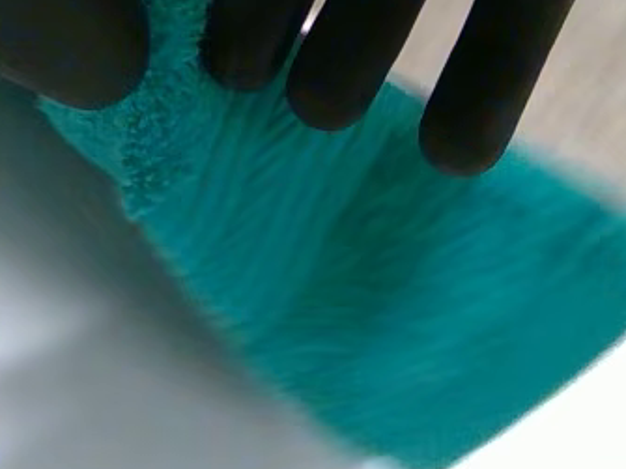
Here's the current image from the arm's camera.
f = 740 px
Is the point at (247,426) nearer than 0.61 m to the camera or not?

yep

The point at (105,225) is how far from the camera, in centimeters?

~25.5 cm

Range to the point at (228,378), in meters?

~0.252 m

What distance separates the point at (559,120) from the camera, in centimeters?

~62.3 cm

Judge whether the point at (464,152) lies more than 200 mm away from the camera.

nope

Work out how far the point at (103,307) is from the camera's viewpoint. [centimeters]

~23.7 cm

